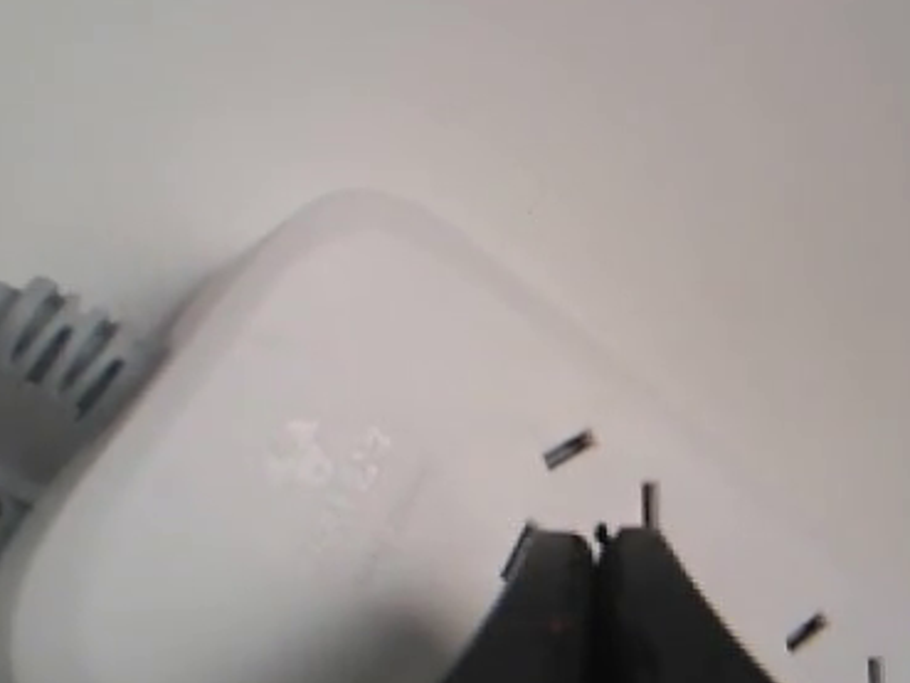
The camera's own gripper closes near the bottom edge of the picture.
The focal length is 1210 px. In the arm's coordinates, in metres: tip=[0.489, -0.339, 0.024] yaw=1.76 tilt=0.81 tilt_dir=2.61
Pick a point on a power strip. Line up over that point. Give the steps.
Power strip: pixel (245, 575)
Going straight down, the gripper lands at: (393, 655)
Gap right in the image ≈ -0.029 m
Gap up in the image ≈ 0.009 m
Image right, in the arm's axes = (cos(yaw), sin(yaw)) = (cos(1.76), sin(1.76)) = (-0.188, 0.982)
Image up, in the arm's axes = (-sin(yaw), cos(yaw)) = (-0.982, -0.188)
Move = gap right × image right + gap up × image up = -0.029 × (-0.188, 0.982) + 0.009 × (-0.982, -0.188) = (-0.003, -0.030) m
New position = tip + move = (0.489, -0.339) + (-0.003, -0.030) = (0.486, -0.369) m
Length of the move = √((-0.003)² + (-0.030)²) = 0.030 m
Already lined up (within 0.02 m)? 0.030 ≥ 0.02, so no
